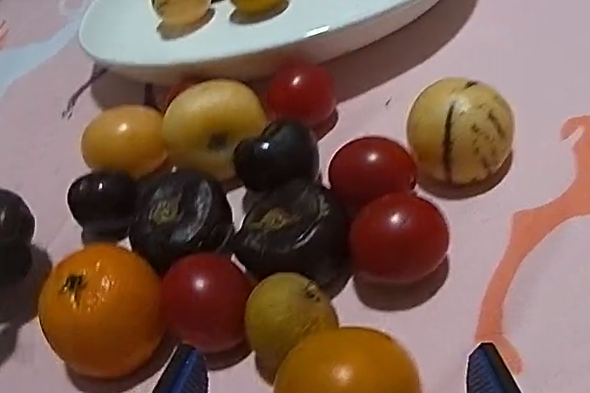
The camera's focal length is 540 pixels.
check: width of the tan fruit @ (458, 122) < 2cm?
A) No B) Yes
A) No

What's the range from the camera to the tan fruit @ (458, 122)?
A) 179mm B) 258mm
A) 179mm

